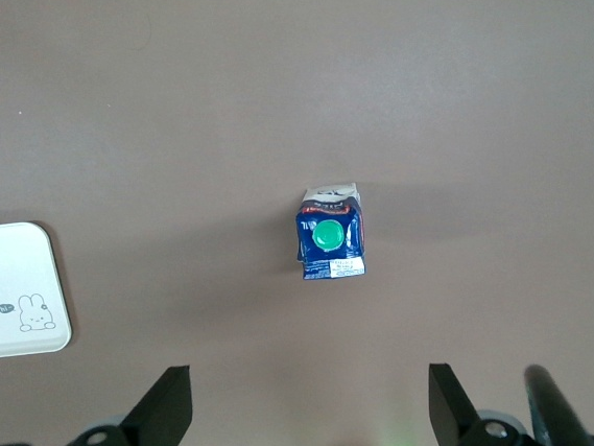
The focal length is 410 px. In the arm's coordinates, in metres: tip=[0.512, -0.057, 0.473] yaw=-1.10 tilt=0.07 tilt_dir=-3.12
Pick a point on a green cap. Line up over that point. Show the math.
Green cap: at (328, 233)
Where the gripper would land: (331, 235)
Gap right in the picture ~ -0.003 m
Gap up in the picture ~ 0.003 m
Picture right, in the arm's axes = (cos(yaw), sin(yaw)) = (cos(-1.10), sin(-1.10)) = (0.454, -0.891)
Picture up, in the arm's axes = (-sin(yaw), cos(yaw)) = (0.891, 0.454)
Move = gap right * picture right + gap up * picture up = -0.003 * (0.454, -0.891) + 0.003 * (0.891, 0.454) = (0.001, 0.004) m
New position = tip + move = (0.512, -0.057) + (0.001, 0.004) = (0.513, -0.053) m
Distance to move = sqrt(0.001**2 + 0.004**2) = 0.004 m
Lined up before moving (within 0.02 m)? 0.004 < 0.02, so yes
